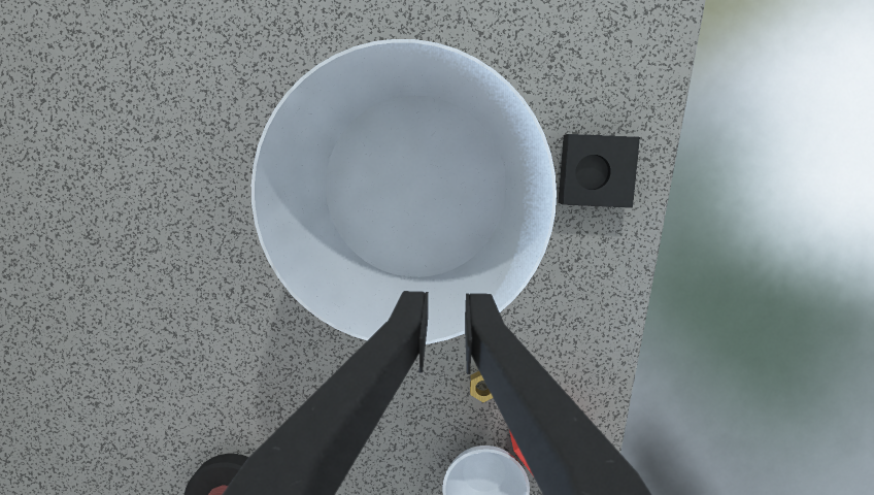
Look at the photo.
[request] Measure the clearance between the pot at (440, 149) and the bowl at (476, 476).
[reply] 159 millimeters
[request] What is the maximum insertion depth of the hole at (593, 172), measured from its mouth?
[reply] 9 millimeters
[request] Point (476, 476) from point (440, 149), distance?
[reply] 331 millimeters
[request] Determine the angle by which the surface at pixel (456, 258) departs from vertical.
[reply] 90°
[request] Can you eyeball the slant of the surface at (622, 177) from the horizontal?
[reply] 0°
